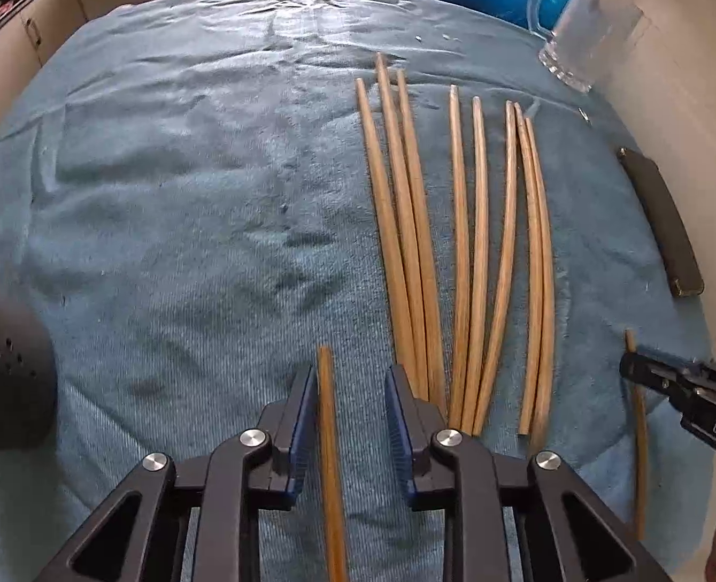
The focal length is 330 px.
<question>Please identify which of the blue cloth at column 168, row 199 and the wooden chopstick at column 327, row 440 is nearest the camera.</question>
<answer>wooden chopstick</answer>
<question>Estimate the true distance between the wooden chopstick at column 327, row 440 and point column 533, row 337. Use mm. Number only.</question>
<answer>110</answer>
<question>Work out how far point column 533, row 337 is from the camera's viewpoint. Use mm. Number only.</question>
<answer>148</answer>
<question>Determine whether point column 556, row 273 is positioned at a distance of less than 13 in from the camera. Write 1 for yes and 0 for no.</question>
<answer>1</answer>
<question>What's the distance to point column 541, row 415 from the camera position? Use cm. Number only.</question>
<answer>13.3</answer>
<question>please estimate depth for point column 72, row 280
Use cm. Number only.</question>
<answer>11.9</answer>
